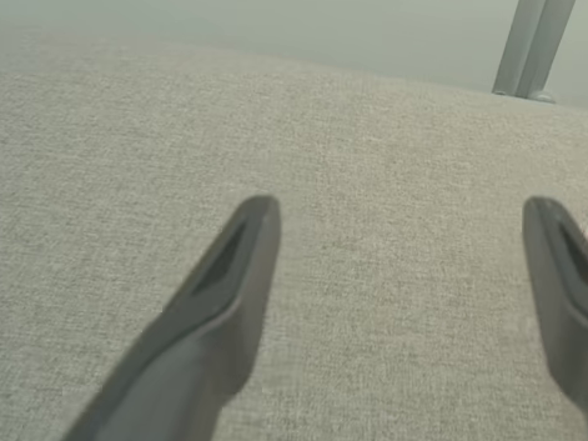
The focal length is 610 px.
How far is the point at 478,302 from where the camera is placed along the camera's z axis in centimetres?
23.1

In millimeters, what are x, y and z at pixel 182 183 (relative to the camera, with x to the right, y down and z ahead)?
(-47, -16, 274)

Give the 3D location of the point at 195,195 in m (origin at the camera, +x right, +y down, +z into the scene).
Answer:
(-0.040, -0.011, 0.267)

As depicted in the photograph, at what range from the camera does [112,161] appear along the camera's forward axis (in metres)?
0.281

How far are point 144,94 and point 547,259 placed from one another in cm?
27.8

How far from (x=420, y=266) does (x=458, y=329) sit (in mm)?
33

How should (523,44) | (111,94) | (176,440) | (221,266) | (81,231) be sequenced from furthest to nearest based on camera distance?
1. (523,44)
2. (111,94)
3. (81,231)
4. (221,266)
5. (176,440)

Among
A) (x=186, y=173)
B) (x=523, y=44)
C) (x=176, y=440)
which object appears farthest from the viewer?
(x=523, y=44)

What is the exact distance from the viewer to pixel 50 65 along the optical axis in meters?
0.350

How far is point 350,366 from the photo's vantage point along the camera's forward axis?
20.6 centimetres

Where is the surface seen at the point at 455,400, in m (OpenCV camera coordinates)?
(0.053, 0.059, 0.198)

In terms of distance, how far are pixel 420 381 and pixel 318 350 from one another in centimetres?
3.5

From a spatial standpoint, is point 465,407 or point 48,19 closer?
point 465,407

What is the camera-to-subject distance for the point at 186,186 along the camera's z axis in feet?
0.893

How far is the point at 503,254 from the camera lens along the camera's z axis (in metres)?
0.255

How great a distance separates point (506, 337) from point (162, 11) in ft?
1.862

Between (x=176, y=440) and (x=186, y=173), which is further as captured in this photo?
(x=186, y=173)

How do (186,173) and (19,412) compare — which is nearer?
(19,412)

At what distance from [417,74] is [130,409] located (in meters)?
0.659

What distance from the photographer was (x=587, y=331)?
3.08 inches

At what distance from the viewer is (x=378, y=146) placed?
0.314 metres

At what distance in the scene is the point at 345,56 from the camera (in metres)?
0.682

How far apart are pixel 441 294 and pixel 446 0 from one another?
49.1 cm
